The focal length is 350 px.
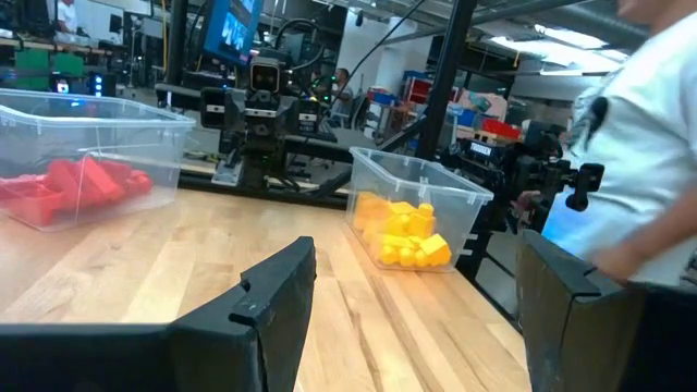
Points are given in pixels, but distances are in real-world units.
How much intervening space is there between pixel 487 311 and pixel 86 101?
72.2cm

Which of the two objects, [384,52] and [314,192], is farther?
[384,52]

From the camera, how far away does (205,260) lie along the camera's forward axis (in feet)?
1.505

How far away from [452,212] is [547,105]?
5.543 metres

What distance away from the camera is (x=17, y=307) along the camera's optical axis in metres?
0.315

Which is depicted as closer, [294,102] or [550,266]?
[550,266]

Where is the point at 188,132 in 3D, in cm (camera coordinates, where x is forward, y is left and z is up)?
(59.3, 27.5, 11.4)

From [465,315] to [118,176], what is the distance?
52.2 cm

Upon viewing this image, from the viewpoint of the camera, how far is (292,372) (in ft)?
0.263

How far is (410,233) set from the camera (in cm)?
56.4

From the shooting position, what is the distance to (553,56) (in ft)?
16.735

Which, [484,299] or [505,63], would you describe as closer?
[484,299]

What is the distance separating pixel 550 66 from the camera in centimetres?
512.9

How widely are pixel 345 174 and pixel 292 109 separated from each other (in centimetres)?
27.8

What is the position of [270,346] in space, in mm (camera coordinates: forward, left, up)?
(65, 15, -27)

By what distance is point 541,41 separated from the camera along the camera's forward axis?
5113 mm

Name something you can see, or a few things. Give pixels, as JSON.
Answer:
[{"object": "white shirt", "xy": [643, 143]}]

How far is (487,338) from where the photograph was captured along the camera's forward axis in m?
0.435
